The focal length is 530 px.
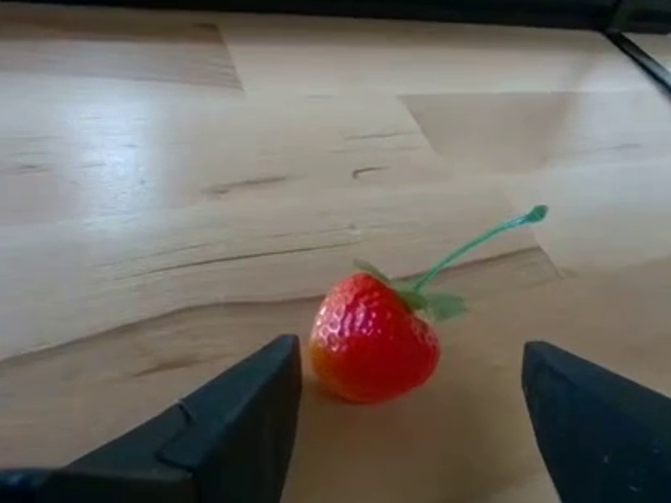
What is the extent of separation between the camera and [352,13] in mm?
221

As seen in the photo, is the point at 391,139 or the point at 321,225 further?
the point at 391,139

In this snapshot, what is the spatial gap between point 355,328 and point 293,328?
2.1 cm

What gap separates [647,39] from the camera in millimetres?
274

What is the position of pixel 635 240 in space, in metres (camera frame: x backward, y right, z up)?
(-0.163, 0.096, 0.004)

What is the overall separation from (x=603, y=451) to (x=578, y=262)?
0.087 m

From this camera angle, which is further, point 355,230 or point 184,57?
point 184,57

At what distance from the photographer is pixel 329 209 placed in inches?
5.62

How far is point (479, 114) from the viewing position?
190mm

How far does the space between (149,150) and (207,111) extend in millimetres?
24

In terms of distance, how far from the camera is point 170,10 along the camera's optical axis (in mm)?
191

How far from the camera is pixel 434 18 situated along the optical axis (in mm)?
231

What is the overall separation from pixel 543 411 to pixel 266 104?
4.73 inches

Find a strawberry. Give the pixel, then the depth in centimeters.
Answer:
(373, 337), 9.8 centimeters

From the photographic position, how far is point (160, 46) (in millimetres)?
175

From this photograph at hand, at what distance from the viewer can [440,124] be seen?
0.594ft

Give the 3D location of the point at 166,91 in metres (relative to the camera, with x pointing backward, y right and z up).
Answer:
(-0.160, -0.050, 0.047)

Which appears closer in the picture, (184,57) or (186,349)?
(186,349)
